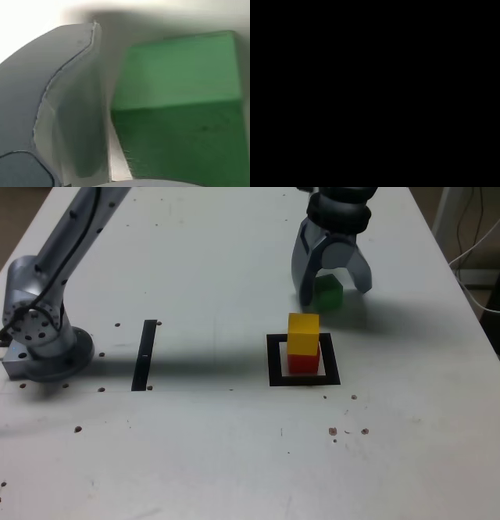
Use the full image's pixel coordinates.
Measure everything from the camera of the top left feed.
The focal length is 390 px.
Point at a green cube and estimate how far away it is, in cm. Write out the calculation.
Location: (183, 106)
Edge pixels: (113, 122), (243, 109)
Apparent span = sqrt((243 - 113)^2 + (122 - 109)^2) = 131 px
Actual span ≈ 3.9 cm
Depth = focal length * actual span / apparent span = 390 * 3.9 / 131 = 11.6 cm
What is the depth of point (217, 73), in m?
0.12
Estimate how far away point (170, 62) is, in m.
0.13
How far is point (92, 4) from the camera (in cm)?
14.7
